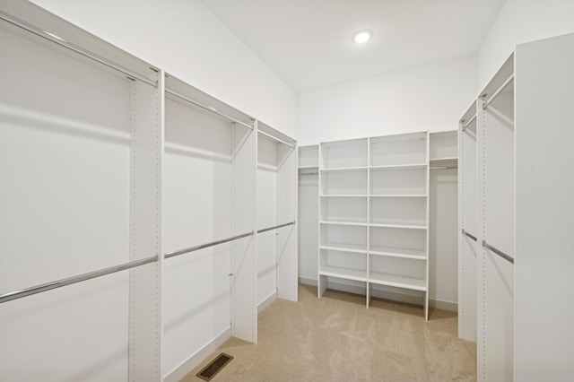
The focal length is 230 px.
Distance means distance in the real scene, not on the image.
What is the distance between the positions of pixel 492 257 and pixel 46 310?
101 inches

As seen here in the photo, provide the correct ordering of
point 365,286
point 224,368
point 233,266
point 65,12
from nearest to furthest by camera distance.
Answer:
1. point 65,12
2. point 224,368
3. point 233,266
4. point 365,286

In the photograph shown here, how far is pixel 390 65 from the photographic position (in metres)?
2.74

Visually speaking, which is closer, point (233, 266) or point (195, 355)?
point (195, 355)

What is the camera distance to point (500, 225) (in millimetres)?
1546

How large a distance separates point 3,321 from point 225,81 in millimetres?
2003

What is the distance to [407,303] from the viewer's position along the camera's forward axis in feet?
9.39

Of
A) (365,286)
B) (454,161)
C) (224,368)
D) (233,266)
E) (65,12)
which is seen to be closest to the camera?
(65,12)

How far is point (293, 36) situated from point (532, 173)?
2149 mm

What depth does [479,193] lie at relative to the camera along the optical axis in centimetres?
162

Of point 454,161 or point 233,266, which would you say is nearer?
point 233,266

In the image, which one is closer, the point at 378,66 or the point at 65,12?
the point at 65,12

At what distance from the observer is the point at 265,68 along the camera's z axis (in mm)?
2719

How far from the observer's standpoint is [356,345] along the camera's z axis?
6.80 ft

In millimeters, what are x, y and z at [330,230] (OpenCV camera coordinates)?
(628, 577, 3270)

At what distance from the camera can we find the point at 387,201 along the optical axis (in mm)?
2949

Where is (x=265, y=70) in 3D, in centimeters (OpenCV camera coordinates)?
(-26, -144, 270)

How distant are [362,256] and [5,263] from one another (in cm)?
314

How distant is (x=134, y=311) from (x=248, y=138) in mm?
1531

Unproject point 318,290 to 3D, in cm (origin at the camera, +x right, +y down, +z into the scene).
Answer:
(42, 131, 299)

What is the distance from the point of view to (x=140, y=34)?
4.51ft

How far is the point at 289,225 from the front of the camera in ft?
9.78

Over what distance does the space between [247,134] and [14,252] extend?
161 cm
